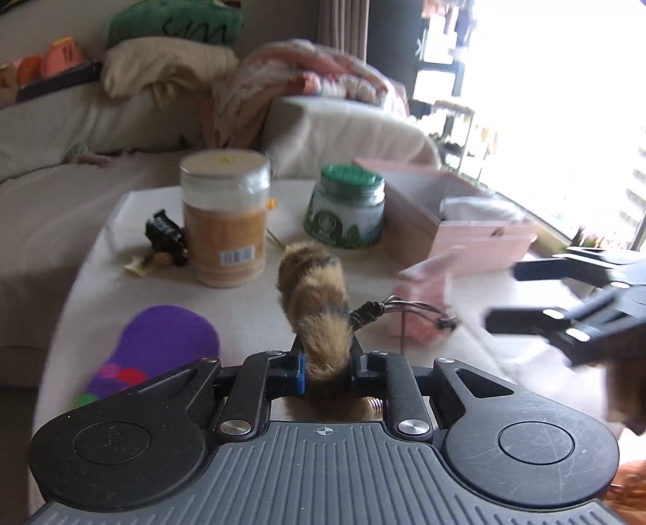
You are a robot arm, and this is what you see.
Which is closer to the camera if you compare the green-lidded jar at x=347, y=206 and the brown striped furry tail toy at x=313, y=295?
The brown striped furry tail toy is in front.

How far away from the viewer does the purple sock at x=162, y=343 sit? Round it.
Looks like 6 in.

If you stretched a string from pixel x=82, y=370 straight to the brown striped furry tail toy at x=313, y=295, how long would it be? Round it.
Roughly 7 in in a straight line.

